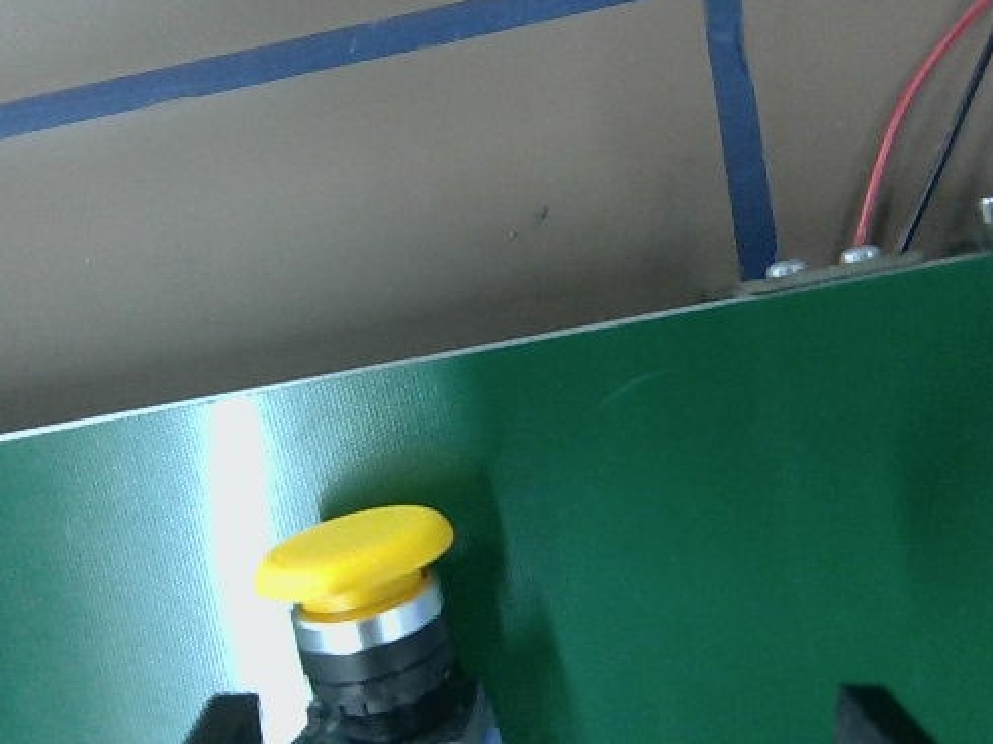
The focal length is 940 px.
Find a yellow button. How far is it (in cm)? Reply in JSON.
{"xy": [354, 565], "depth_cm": 17.5}
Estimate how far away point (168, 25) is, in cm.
27.1
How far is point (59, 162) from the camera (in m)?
0.279
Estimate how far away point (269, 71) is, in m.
0.267
